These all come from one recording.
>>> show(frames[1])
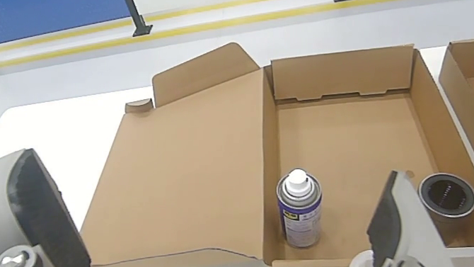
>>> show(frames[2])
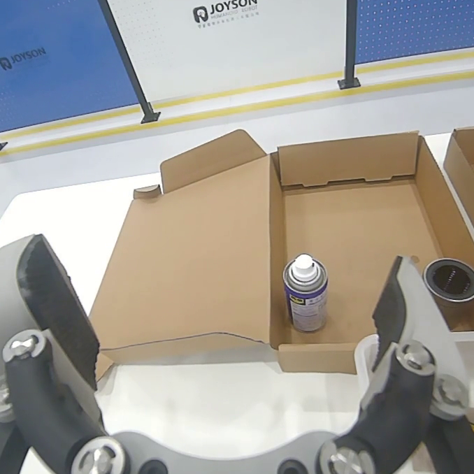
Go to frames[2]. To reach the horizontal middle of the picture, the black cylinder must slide left.
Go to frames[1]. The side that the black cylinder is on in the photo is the right.
